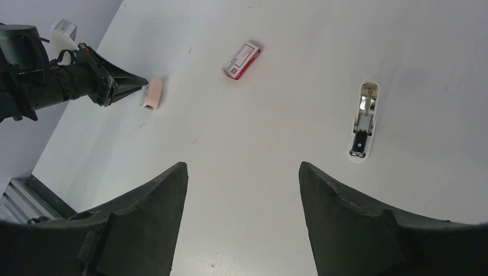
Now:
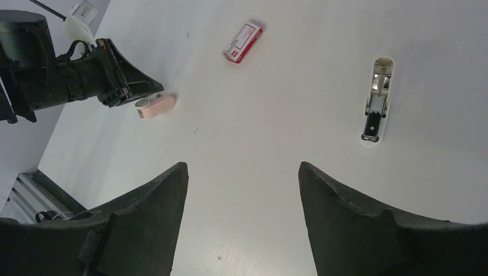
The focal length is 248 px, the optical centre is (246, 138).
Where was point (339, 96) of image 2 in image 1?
[330, 114]
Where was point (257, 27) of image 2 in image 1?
[256, 47]
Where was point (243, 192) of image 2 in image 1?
[238, 201]
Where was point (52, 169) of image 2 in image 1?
[47, 174]
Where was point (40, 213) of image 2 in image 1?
[32, 220]
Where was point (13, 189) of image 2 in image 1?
[4, 194]
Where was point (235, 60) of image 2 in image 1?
[234, 77]
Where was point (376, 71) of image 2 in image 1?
[363, 93]
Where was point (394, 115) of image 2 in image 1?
[379, 133]
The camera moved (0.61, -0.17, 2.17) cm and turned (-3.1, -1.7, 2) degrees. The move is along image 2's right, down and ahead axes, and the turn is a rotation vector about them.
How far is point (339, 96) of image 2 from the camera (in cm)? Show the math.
Match in image 1: (330, 114)
Lens distortion: small
With the camera's turn undone = (330, 114) rotated by (3.1, 1.7, -2) degrees = (338, 97)
Shift in x = 338 - 339 = -1 px, too small to triangulate
Depth ≈ 33.1 cm
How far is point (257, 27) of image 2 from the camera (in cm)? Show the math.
Match in image 1: (256, 47)
Lens distortion: small
With the camera's turn undone = (256, 47) rotated by (3.1, 1.7, -2) degrees = (260, 31)
Shift in y = 31 - 27 = 4 px, too small to triangulate
Depth ≈ 40.3 cm
